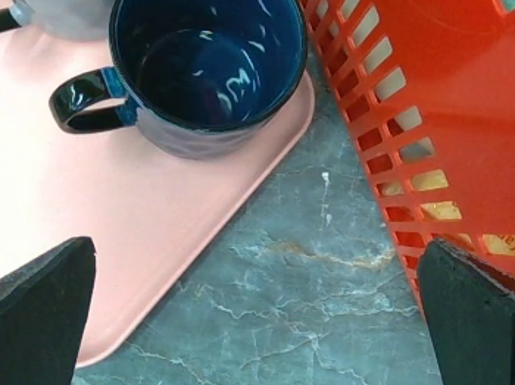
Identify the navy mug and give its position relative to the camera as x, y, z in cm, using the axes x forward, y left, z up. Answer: (32.9, 3.1, 8.5)
